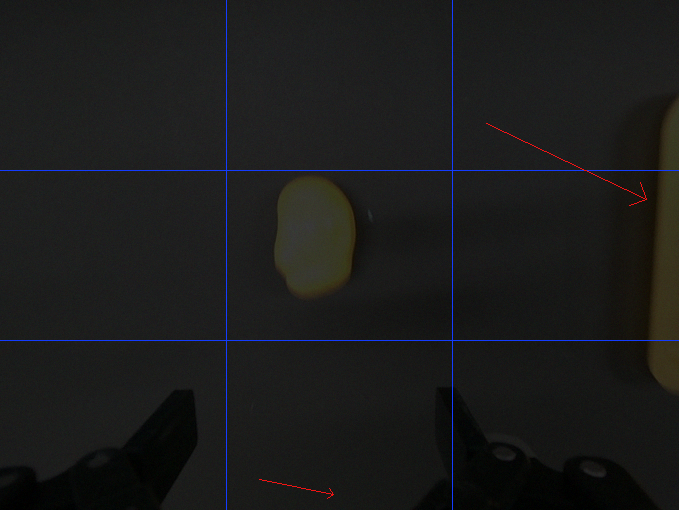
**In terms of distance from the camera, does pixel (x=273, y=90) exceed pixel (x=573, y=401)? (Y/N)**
N

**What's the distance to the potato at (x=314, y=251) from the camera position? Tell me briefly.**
It's roughly 0.31 m from the lens.

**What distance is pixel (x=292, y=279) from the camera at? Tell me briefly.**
0.33 m from the camera.

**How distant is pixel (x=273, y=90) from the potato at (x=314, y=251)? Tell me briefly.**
That's roughly 0.14 m.

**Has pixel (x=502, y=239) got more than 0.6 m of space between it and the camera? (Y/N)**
N

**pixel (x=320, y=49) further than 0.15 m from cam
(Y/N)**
Y

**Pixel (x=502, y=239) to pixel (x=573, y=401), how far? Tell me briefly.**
Close to 0.18 m.

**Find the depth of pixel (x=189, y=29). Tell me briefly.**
Pixel (x=189, y=29) sits about 0.32 m away.

